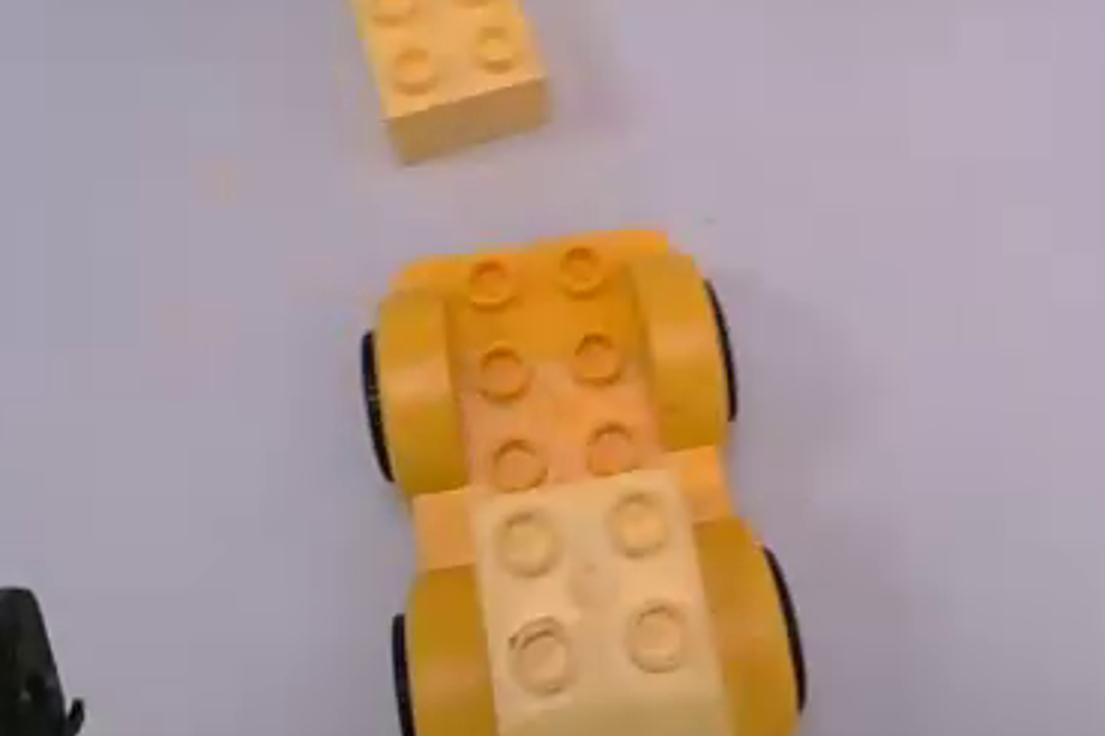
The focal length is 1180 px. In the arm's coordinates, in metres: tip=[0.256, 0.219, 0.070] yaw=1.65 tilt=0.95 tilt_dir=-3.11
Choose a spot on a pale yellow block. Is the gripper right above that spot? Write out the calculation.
Pale yellow block: pixel (606, 659)
Going straight down, the gripper lands at: (603, 729)
Error right in the image ≈ 0.000 m
Error up in the image ≈ 0.009 m
Image right, in the arm's axes = (cos(yaw), sin(yaw)) = (cos(1.65), sin(1.65)) = (-0.079, 0.997)
Image up, in the arm's axes = (-sin(yaw), cos(yaw)) = (-0.997, -0.079)
Move = error right × image right + error up × image up = 0.000 × (-0.079, 0.997) + 0.009 × (-0.997, -0.079) = (-0.009, -0.001) m
Target = tip + move = (0.256, 0.219) + (-0.009, -0.001) = (0.247, 0.218) m
Distance to move = √((-0.009)² + (-0.001)²) = 0.009 m
Lined up (within 0.02 m)? 0.009 < 0.02, so yes
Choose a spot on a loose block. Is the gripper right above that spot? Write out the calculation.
Loose block: pixel (447, 46)
Going straight down, the gripper lands at: (603, 729)
Error right in the image ≈ -0.030 m
Error up in the image ≈ 0.122 m
Image right, in the arm's axes = (cos(yaw), sin(yaw)) = (cos(1.65), sin(1.65)) = (-0.079, 0.997)
Image up, in the arm's axes = (-sin(yaw), cos(yaw)) = (-0.997, -0.079)
Move = error right × image right + error up × image up = -0.030 × (-0.079, 0.997) + 0.122 × (-0.997, -0.079) = (-0.119, -0.040) m
Target = tip + move = (0.256, 0.219) + (-0.119, -0.040) = (0.137, 0.179) m
Distance to move = √((-0.119)² + (-0.040)²) = 0.126 m
Lined up (within 0.02 m)? 0.126 ≥ 0.02, so no
